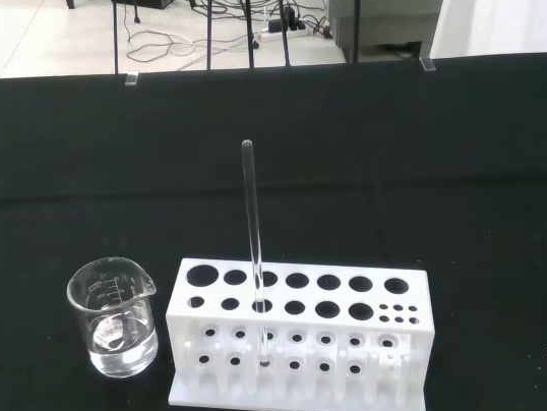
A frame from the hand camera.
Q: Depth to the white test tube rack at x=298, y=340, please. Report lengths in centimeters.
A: 53.0
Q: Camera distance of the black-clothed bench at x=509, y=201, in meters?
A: 0.778
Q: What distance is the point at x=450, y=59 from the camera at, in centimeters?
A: 106.8
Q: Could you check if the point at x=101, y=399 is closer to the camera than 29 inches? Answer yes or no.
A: Yes
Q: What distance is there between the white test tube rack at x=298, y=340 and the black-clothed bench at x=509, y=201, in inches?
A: 15.2
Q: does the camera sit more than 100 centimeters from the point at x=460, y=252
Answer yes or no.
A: No
